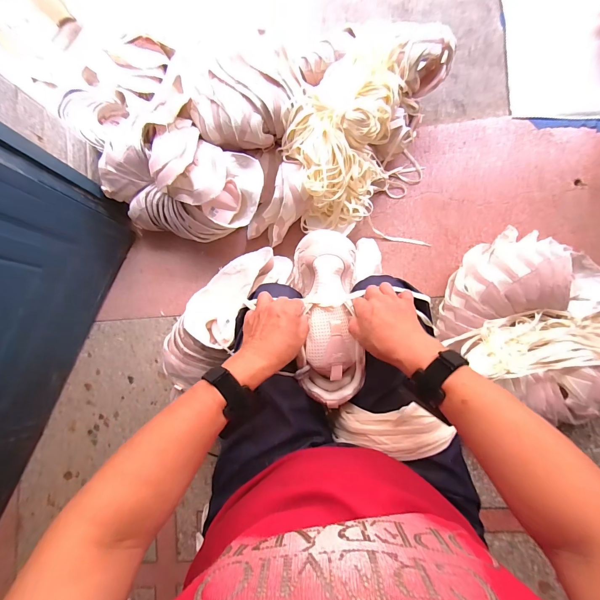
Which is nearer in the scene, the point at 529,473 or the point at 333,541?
the point at 333,541

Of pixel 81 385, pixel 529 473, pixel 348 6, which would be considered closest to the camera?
pixel 529 473

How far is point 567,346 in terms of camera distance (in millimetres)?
683

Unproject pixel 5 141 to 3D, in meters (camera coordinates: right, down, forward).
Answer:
(-0.591, -0.319, 0.636)

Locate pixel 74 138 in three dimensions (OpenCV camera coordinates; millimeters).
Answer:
(-602, -432, 848)

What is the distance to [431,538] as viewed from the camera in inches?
7.94

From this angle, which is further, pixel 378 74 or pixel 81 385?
pixel 81 385

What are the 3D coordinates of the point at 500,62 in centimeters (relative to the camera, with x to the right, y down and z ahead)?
(60.1, -71.2, 95.1)

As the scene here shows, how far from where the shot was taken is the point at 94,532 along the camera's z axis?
228 millimetres

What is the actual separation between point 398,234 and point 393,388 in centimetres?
56.9

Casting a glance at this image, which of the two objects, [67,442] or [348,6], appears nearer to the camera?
[67,442]

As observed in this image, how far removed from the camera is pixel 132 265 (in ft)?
3.162

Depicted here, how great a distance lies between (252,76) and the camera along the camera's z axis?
0.713 meters

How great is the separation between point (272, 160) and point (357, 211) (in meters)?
0.260

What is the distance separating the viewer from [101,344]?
94.9 centimetres

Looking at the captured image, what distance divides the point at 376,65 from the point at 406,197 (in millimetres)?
329

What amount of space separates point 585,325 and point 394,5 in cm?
111.7

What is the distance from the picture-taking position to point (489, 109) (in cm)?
93.8

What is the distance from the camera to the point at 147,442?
0.280 metres

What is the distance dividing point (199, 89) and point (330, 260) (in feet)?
2.037

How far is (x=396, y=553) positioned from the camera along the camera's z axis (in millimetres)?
182

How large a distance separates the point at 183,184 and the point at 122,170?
20.9 cm

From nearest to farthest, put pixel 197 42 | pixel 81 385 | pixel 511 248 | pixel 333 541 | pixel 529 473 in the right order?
pixel 333 541
pixel 529 473
pixel 511 248
pixel 197 42
pixel 81 385
